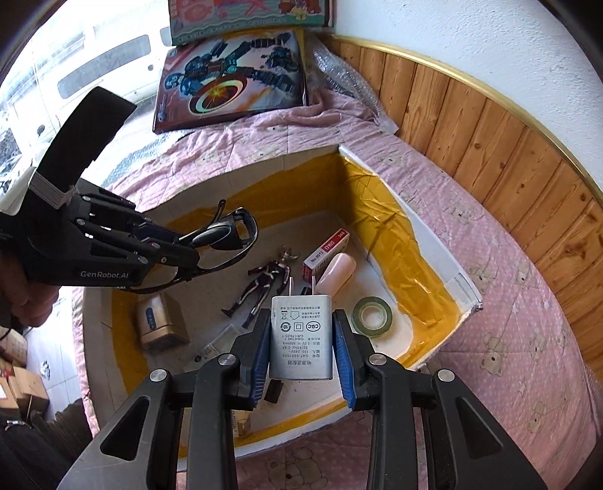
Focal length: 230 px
Input: Check if the white foam box at 433,244 is closer to camera than the red-and-white carton at 326,250.
Output: yes
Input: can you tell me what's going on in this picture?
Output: a black gripper is holding a small white labelled block over an open box of odds and ends, which sits on a pink patterned cloth, while a second gripper held by a hand reaches in from the left.
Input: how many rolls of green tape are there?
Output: just one
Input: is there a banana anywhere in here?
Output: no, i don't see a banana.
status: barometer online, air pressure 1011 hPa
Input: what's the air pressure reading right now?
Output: 1011 hPa
Input: Depth reading at the surface at 155,327?
Output: roughly 19.5 centimetres
Input: Estimate the distance between the camera and the green tape roll at 372,312.
Output: roughly 25.4 centimetres
